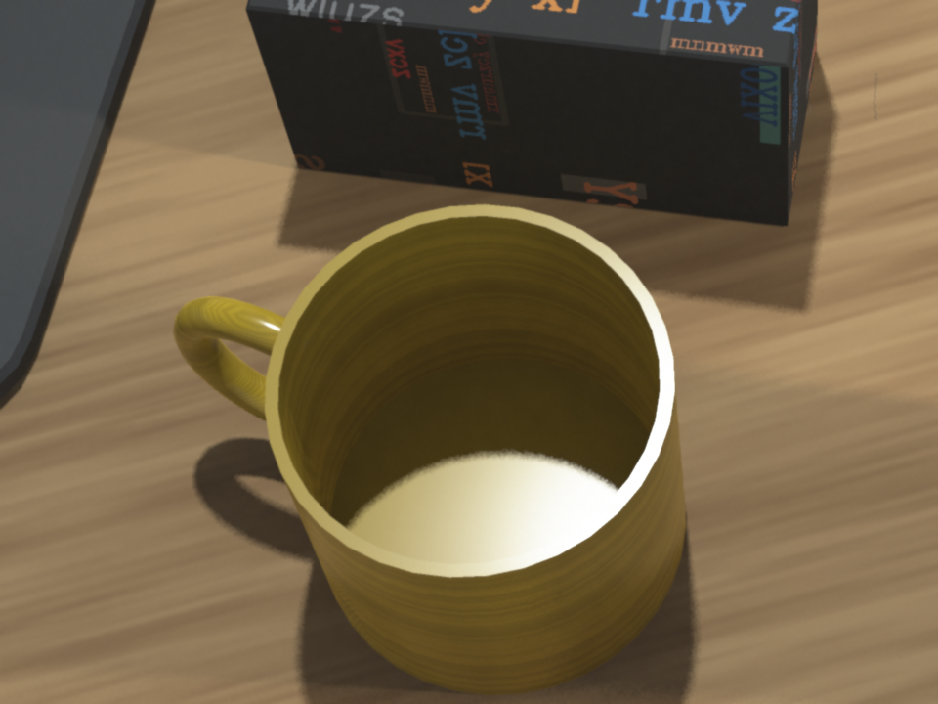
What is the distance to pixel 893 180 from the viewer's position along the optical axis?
66.8 centimetres

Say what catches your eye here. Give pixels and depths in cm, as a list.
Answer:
- mug [471, 441]: 64.3 cm

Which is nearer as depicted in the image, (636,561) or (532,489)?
(636,561)

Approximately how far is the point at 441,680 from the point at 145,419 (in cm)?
10.9

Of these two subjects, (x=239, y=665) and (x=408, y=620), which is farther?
(x=239, y=665)

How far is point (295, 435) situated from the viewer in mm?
591

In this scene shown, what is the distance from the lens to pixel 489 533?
63.2 cm

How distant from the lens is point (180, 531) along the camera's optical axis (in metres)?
0.65

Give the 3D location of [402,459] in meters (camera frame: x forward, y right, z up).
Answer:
(0.643, -0.017, -0.027)

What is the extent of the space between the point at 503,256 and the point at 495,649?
0.09m

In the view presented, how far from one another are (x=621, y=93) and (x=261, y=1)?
0.298ft

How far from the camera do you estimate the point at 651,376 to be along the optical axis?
599 mm

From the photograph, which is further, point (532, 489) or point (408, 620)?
point (532, 489)

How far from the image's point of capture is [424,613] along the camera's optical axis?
0.57 m

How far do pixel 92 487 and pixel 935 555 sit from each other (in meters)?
0.21

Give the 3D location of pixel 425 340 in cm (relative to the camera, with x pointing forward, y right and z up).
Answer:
(63.5, -1.1, 0.3)

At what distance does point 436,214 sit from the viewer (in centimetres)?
58.7

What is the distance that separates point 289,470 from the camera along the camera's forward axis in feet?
1.84
